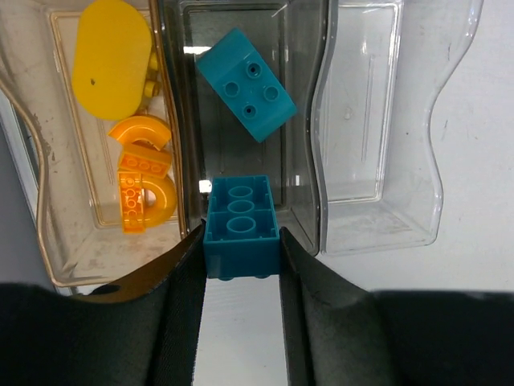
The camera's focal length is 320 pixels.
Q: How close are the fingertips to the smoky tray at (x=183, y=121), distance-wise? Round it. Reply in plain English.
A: Around 8 centimetres, I'd say.
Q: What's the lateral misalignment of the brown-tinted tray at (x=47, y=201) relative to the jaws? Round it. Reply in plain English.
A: 11 centimetres to the left, roughly.
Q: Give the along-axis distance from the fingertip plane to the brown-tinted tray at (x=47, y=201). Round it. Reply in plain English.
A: The brown-tinted tray at (x=47, y=201): 3 centimetres.
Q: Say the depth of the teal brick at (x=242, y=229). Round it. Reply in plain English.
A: I'd estimate 14 centimetres.
